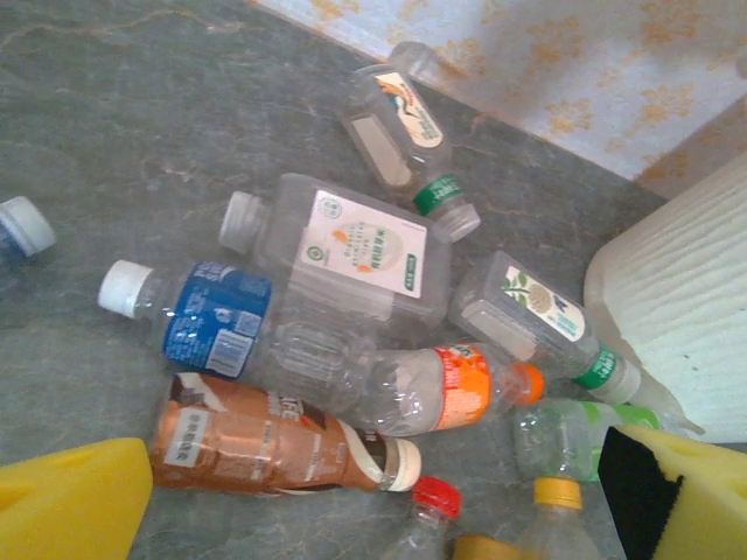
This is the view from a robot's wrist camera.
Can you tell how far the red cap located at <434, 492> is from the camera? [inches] approx. 11.0 in
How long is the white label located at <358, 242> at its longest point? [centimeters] approx. 8.6 cm
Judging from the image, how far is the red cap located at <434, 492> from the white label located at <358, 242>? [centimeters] approx. 16.9 cm
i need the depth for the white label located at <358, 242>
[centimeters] approx. 32.0 cm
